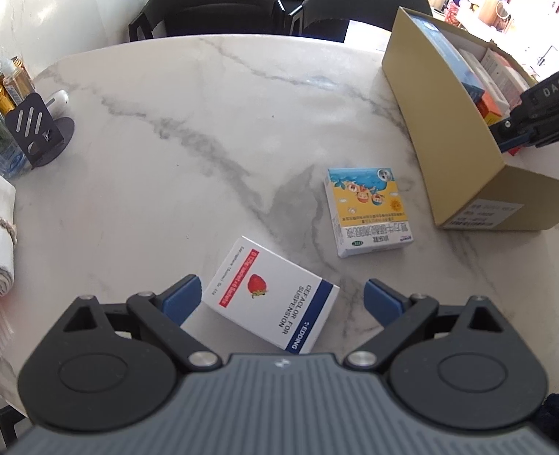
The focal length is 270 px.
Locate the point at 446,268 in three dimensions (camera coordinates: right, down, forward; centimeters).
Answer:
(16.7, 4.3, 23.4)

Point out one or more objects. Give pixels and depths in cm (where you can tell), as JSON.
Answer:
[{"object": "open tan cardboard carton", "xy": [444, 135], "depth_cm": 21.9}, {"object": "rolled white cloth", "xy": [2, 241]}, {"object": "black metal stand", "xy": [36, 128]}, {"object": "white grey-veined marble worktop", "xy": [171, 154], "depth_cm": 26.3}, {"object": "dark blue band", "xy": [312, 316]}]

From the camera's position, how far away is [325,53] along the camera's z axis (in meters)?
0.360

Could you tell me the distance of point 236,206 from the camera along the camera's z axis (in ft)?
0.802

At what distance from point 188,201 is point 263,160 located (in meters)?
0.084

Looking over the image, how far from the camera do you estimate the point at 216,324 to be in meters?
0.202

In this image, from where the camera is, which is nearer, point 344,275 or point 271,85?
point 344,275

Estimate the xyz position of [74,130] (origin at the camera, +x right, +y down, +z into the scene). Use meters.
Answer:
(-0.277, -0.126, 0.271)

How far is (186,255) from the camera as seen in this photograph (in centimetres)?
22.3

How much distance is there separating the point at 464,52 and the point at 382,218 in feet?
1.103

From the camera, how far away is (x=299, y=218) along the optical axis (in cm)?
24.5

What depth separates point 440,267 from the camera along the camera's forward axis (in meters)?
0.233

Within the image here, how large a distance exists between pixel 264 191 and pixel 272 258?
80 mm

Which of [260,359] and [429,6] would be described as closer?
[260,359]

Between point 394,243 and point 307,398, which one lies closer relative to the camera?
point 307,398

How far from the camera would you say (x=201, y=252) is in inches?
8.84

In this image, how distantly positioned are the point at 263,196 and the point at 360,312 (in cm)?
13.5

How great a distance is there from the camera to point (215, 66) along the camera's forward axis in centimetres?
32.9
